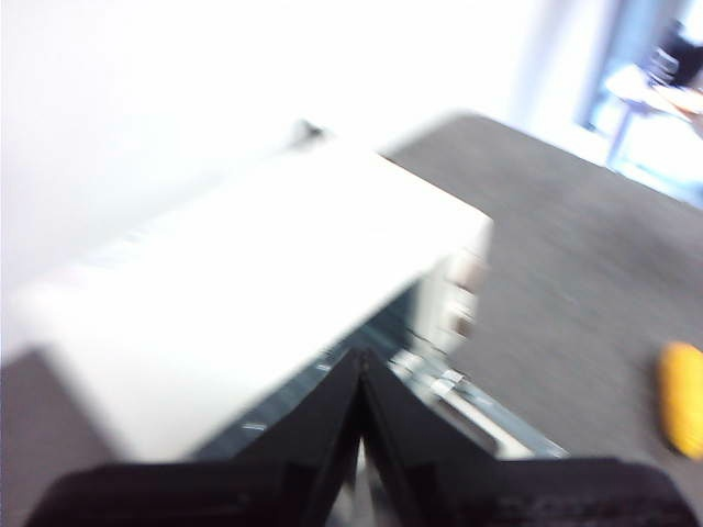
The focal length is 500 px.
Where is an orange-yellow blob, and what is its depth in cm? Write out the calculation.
Location: (683, 396)
Endpoints: (678, 342), (678, 452)
Size in the image = 452 - 342 = 110 px
Real size ≈ 12.8 cm
Depth = focal length × real size / size in the image = 500 × 12.8 / 110 = 58.2 cm
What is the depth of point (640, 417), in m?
0.549
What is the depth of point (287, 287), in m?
0.411
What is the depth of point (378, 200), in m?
0.495
